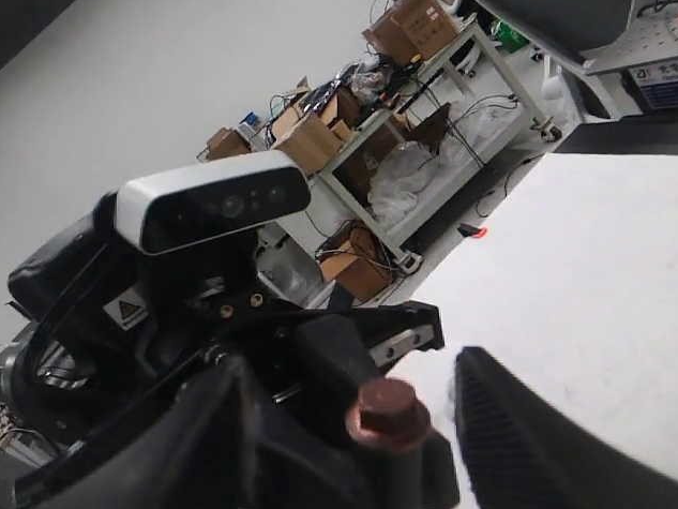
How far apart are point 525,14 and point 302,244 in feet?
6.02

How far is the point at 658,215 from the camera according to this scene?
511 millimetres

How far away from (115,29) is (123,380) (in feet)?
11.47

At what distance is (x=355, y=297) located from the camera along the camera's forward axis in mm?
2670

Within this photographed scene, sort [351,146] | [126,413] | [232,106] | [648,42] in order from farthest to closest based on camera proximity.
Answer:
[232,106]
[351,146]
[648,42]
[126,413]

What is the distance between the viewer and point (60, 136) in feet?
10.58

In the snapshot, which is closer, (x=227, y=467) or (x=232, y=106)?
(x=227, y=467)

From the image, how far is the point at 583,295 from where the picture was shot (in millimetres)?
506

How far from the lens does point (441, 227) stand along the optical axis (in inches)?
95.05

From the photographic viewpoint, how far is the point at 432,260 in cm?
225.8

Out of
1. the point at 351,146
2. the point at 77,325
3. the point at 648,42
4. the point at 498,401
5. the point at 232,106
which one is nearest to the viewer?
the point at 498,401

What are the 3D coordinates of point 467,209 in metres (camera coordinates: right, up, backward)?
(0.583, 0.204, -2.359)

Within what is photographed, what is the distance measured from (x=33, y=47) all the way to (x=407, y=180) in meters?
2.41

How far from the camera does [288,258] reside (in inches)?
133.65

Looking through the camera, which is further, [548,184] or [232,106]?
[232,106]

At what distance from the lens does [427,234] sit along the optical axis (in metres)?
2.48

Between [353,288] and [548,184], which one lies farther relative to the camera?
[353,288]

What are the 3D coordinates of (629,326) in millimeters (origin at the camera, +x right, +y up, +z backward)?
(243, -60, -442)

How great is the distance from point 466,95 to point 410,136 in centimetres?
41.1

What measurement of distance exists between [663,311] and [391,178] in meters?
2.12

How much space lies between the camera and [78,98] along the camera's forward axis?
3.21 metres

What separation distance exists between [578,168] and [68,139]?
129.61 inches

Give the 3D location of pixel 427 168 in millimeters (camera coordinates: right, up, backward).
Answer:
(417, 402, -2431)
